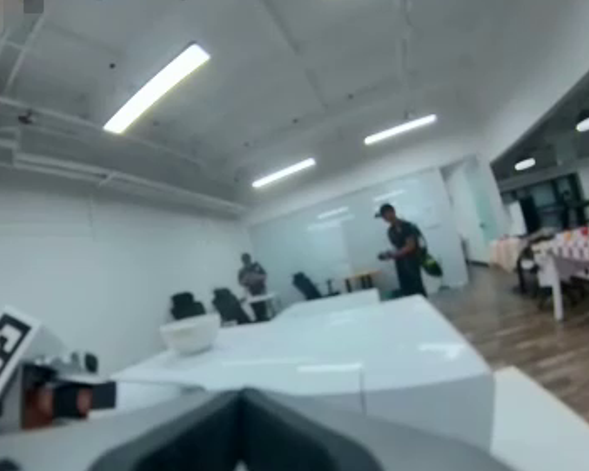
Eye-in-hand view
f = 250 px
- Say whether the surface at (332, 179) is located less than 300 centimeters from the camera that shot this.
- no
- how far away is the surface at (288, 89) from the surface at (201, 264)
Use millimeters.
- It comes to 3241 millimeters.
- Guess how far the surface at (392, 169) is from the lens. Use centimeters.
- Approximately 488.7 centimeters.
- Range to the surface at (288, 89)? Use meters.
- Somewhere near 3.738 meters.
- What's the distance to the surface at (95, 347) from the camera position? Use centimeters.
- It's 214.5 centimeters away.
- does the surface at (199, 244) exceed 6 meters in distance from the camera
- no
